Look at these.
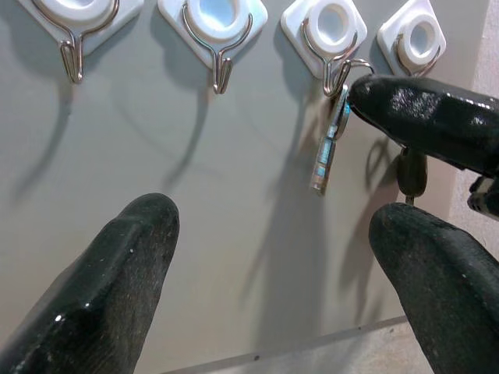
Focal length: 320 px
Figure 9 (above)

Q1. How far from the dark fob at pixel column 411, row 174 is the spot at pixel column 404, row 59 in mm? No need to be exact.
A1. Approx. 67 mm

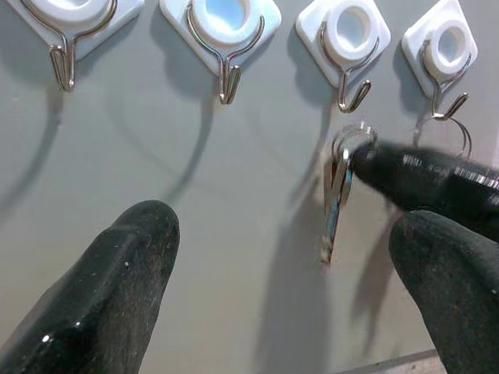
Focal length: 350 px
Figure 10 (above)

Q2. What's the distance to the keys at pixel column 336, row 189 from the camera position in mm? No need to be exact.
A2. Approx. 175 mm

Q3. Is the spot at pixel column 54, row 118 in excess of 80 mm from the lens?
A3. Yes

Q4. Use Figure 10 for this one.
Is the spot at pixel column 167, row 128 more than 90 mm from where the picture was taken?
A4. Yes

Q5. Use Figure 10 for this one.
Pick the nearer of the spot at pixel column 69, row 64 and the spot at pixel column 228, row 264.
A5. The spot at pixel column 69, row 64

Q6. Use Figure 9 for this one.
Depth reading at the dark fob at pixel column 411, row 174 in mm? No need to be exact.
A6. Approx. 188 mm

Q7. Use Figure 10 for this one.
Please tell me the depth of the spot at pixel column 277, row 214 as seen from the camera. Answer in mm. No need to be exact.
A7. Approx. 178 mm

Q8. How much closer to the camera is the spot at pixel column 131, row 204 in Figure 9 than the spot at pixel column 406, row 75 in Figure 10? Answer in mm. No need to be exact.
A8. 96 mm

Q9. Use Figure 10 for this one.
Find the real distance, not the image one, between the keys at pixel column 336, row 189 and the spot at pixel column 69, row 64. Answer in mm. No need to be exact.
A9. Approx. 127 mm

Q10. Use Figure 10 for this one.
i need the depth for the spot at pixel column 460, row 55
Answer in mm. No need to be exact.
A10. Approx. 188 mm

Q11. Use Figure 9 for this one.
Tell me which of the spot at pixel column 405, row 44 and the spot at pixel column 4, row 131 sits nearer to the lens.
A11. The spot at pixel column 4, row 131

